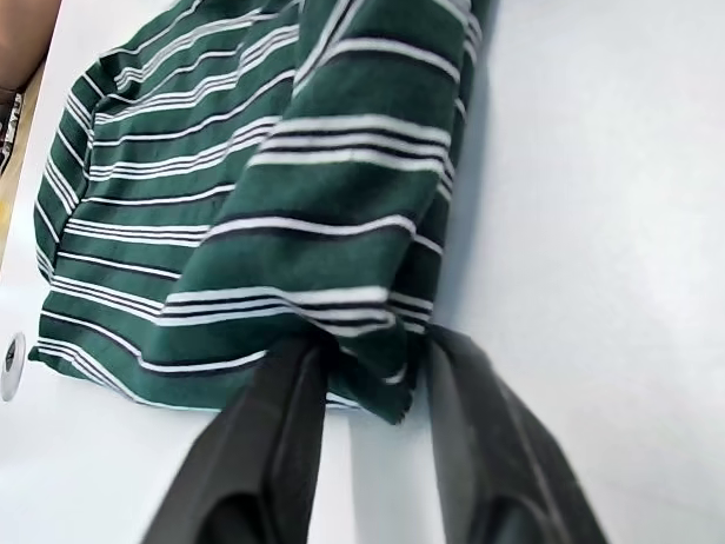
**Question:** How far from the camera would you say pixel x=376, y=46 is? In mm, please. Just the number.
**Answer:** 89

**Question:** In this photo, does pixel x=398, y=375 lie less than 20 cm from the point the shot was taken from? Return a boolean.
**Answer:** True

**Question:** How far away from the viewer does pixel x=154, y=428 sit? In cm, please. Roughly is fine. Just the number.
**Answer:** 16

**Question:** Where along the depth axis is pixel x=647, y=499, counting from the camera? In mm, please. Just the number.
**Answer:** 69

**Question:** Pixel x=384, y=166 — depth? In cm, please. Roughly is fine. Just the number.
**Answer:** 9

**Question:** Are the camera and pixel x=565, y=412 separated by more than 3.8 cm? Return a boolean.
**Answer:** True

